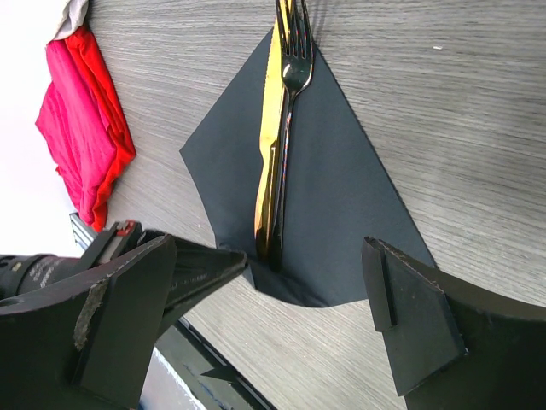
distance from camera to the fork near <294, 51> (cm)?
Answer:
Approximately 21.7 cm
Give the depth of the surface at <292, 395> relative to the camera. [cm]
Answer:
Approximately 34.0 cm
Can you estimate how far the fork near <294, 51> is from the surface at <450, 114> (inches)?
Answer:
Approximately 4.2 in
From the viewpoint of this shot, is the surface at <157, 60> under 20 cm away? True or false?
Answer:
False
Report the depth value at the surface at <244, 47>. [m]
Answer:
Approximately 0.254 m
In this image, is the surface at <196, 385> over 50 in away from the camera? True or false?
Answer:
False
